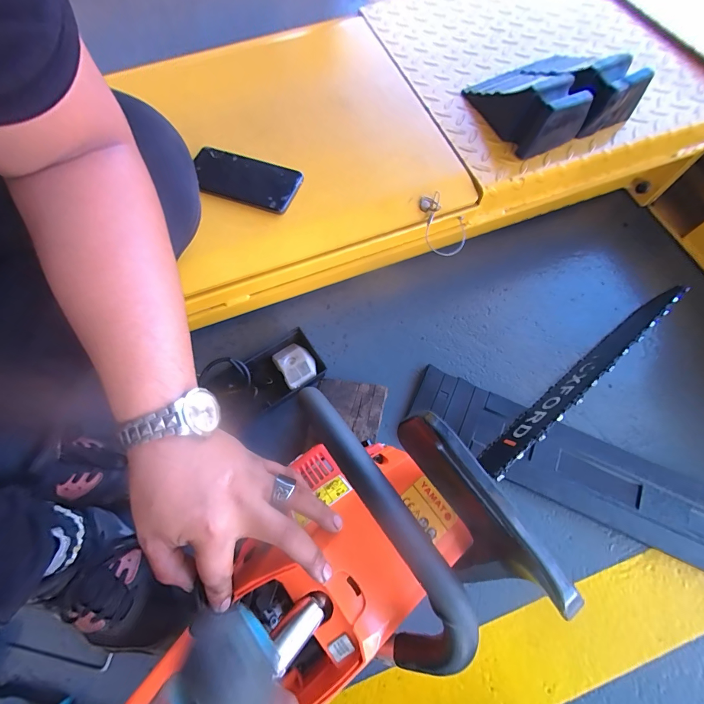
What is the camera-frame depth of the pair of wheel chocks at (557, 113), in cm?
48.6
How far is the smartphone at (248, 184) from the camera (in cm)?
47.6
